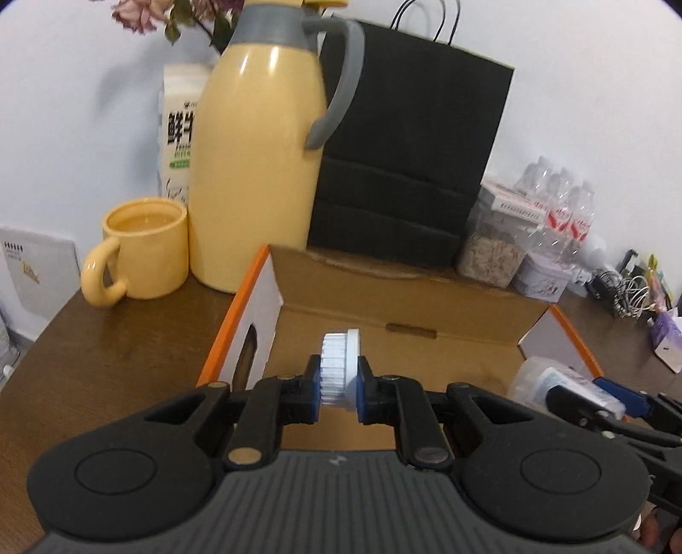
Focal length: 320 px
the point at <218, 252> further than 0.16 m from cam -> Yep.
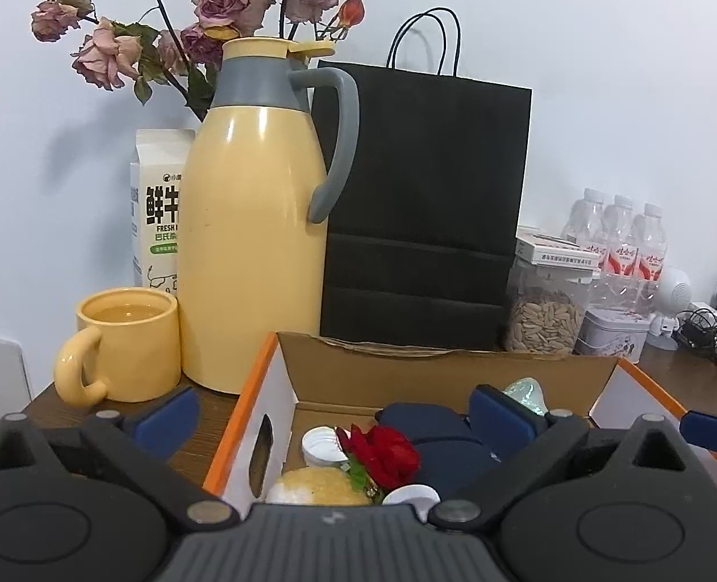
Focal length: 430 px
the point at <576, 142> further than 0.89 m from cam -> Nope.
